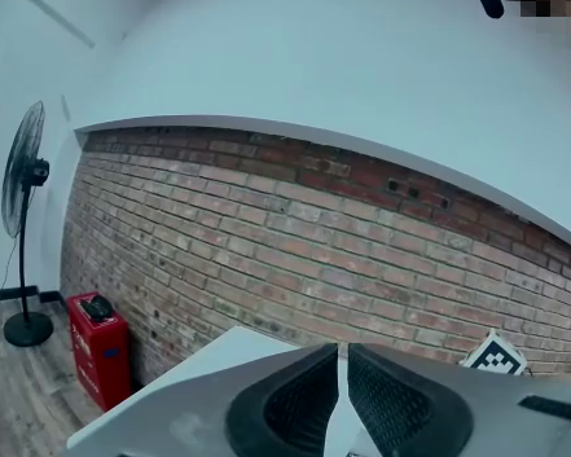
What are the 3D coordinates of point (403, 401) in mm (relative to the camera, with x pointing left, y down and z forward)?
(-41, 67, 48)

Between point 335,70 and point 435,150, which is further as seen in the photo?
point 335,70

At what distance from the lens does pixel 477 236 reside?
0.465 m

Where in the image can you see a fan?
[23,216]

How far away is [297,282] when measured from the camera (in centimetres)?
63.8

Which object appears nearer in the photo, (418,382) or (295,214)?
(418,382)

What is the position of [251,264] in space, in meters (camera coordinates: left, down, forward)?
(0.121, 0.126, 0.695)

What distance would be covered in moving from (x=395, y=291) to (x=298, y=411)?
1.970 feet

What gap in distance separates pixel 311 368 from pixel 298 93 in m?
0.693

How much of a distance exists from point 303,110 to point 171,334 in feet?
3.334

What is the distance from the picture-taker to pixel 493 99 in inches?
14.45

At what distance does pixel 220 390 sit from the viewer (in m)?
0.057

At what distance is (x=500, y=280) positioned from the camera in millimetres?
411

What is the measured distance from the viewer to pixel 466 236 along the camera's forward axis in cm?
47.9

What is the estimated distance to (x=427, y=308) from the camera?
49.3cm

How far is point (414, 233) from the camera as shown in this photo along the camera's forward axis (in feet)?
1.771

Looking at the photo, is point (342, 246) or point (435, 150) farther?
point (342, 246)

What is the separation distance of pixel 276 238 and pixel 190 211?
393 mm
